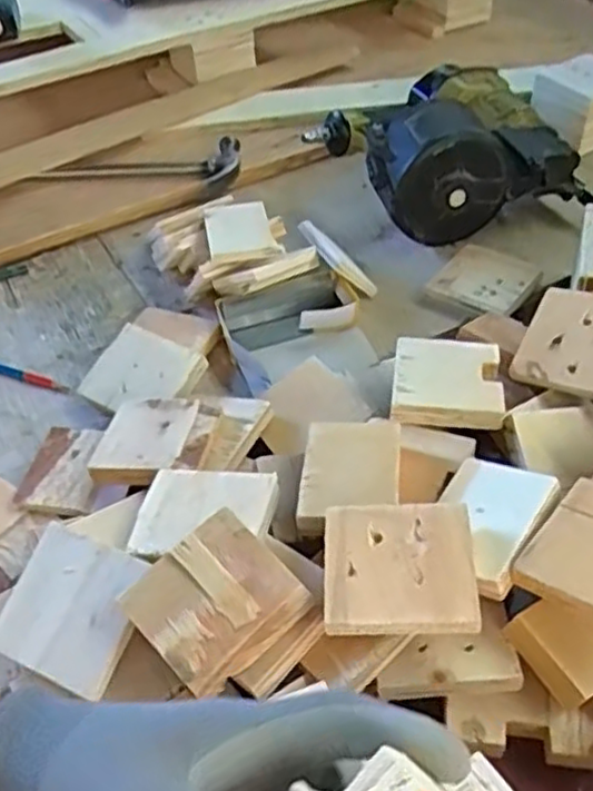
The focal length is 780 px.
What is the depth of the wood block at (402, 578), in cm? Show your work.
Endpoints: (323, 569), (475, 569)
Actual size: about 9.3 cm
Apparent size = 475 - 323 = 152 px
Depth = focal length * actual size / apparent size = 780 * 9.3 / 152 = 47.7 cm
